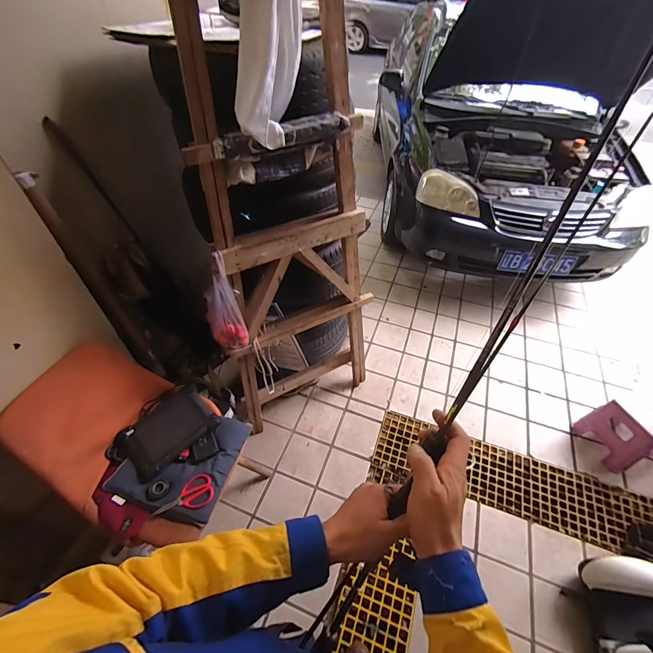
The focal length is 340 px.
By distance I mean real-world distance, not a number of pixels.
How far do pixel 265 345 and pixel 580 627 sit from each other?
1.55 meters

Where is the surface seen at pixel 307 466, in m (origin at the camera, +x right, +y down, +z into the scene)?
(-0.094, 0.687, 1.669)

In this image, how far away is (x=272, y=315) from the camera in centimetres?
146.6

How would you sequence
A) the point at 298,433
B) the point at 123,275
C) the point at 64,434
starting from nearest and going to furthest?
the point at 64,434 < the point at 123,275 < the point at 298,433

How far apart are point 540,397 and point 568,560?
0.80m

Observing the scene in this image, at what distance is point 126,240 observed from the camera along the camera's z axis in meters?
1.39

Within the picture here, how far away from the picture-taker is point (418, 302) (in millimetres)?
2452

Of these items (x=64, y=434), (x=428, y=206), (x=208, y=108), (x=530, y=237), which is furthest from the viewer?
(x=428, y=206)

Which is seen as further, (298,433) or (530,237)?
(530,237)

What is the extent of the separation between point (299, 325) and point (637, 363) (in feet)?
6.74

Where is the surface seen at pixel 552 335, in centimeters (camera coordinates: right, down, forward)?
(149.5, 6.0, 224.9)

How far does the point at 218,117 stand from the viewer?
2.991 feet

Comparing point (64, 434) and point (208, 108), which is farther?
point (64, 434)

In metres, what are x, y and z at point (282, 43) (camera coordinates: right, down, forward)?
(-0.111, -0.715, 0.859)

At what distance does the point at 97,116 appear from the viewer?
114.6cm

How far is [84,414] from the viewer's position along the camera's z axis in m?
1.16

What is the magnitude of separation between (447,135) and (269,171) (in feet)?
6.27

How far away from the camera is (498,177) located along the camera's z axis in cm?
220.5

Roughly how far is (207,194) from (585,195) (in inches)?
90.19

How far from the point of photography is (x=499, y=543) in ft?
4.71

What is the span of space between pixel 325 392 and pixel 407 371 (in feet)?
1.66

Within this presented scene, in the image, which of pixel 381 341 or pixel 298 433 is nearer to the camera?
pixel 298 433

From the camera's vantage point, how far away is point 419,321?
233.4 cm
